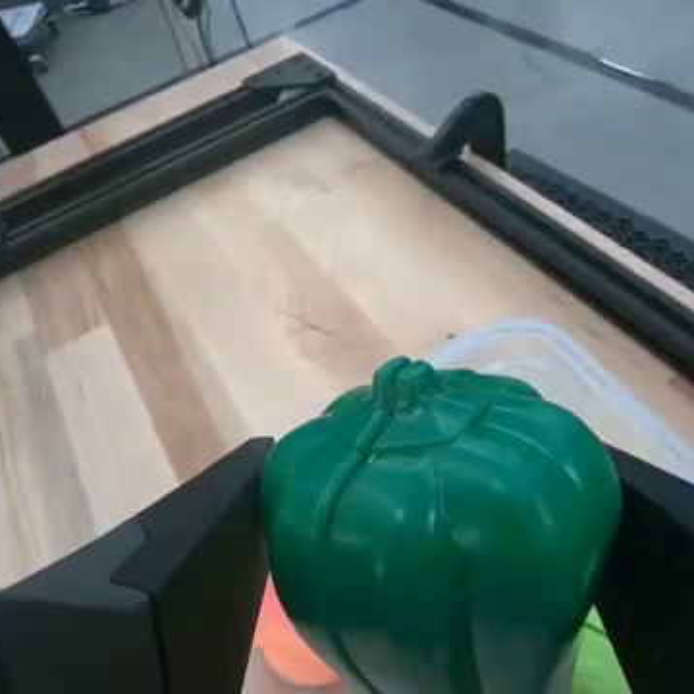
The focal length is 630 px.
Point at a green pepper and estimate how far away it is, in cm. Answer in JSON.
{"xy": [438, 519], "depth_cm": 7.1}
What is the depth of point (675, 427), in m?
0.277
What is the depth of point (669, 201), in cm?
165.5
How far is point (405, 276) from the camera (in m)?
0.373
